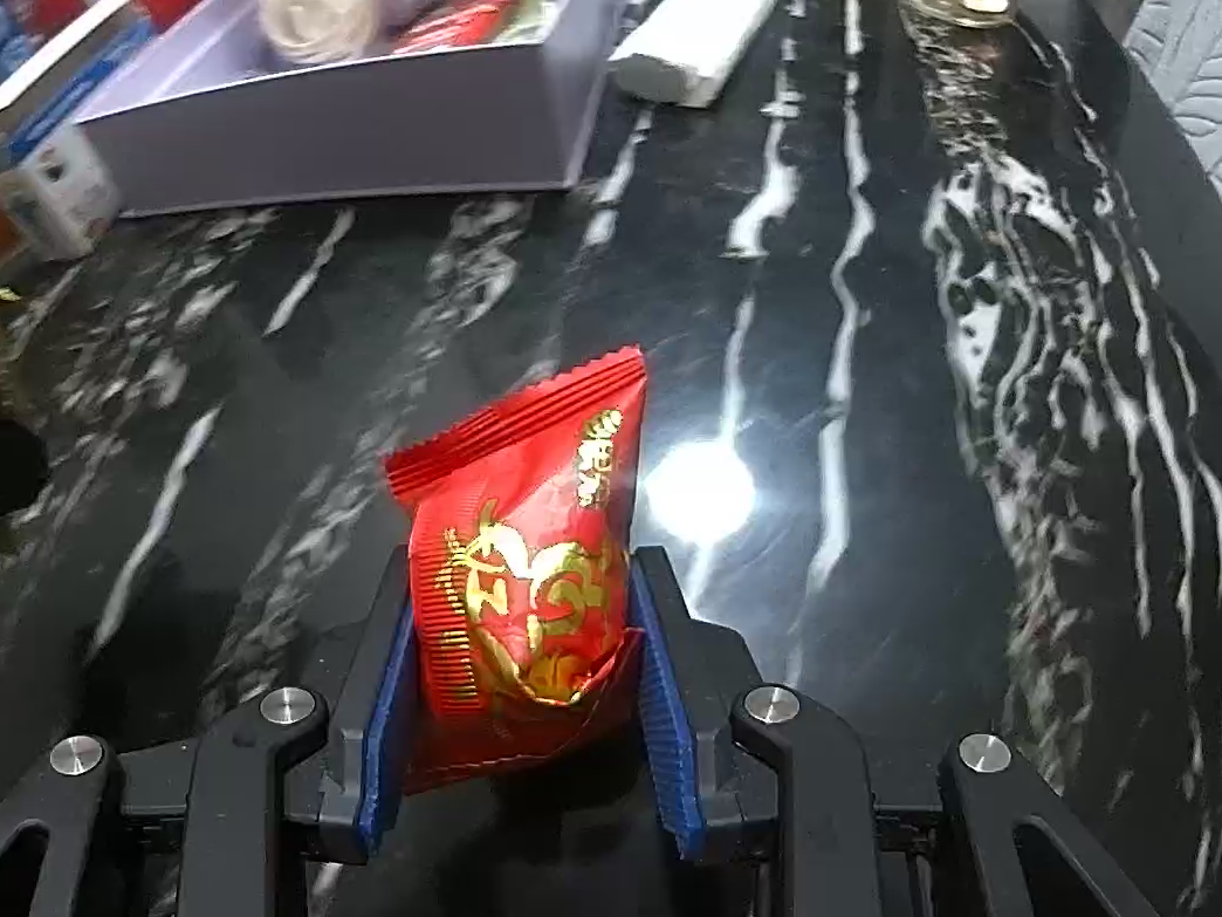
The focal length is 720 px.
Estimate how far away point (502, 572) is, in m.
0.099
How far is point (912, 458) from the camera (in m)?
0.162
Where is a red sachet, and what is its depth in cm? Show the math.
Pixel: (521, 498)
Opposite edges: (409, 576), (627, 562)
Span in pixels = √((627 − 409)² + (576 − 562)²) = 218 px
Actual span ≈ 3.2 cm
Distance = focal length × actual span / span in pixels = 720 × 3.2 / 218 = 10.6 cm
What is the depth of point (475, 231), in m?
0.246
